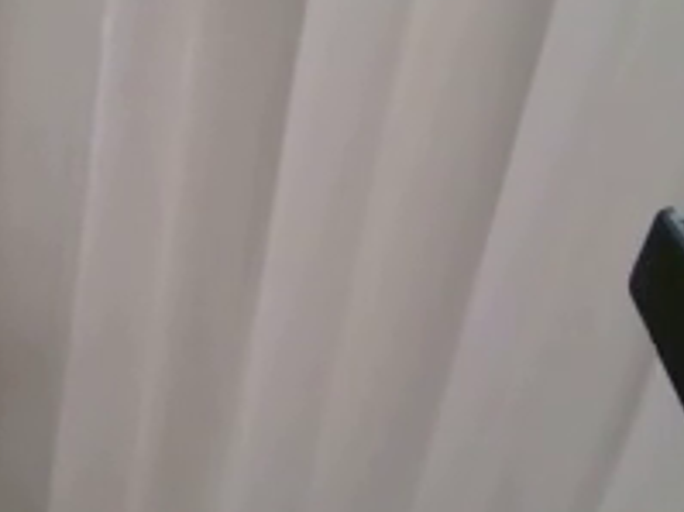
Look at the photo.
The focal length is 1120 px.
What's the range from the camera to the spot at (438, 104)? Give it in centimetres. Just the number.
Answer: 90.5
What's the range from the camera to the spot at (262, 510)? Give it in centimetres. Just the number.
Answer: 112.6
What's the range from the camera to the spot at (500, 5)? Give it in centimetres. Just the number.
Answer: 86.6
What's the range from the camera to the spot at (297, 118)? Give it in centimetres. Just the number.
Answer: 88.5
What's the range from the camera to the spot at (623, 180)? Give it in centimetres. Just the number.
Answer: 96.8
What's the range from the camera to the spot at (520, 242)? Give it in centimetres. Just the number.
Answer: 99.1
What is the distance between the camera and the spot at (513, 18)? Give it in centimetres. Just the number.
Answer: 87.5
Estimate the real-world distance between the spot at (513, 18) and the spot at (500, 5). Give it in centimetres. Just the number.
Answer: 1.6
